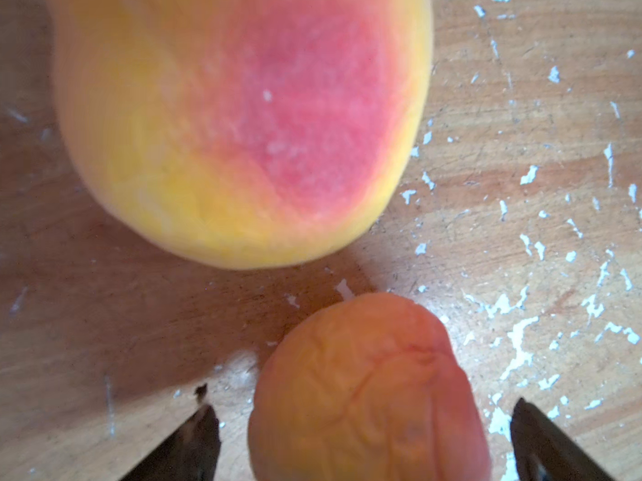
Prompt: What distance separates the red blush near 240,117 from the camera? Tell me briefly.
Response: Roughly 4.2 cm from the viewpoint.

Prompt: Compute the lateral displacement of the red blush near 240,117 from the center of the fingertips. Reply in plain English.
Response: 1.6 cm left to line up with the red blush near 240,117.

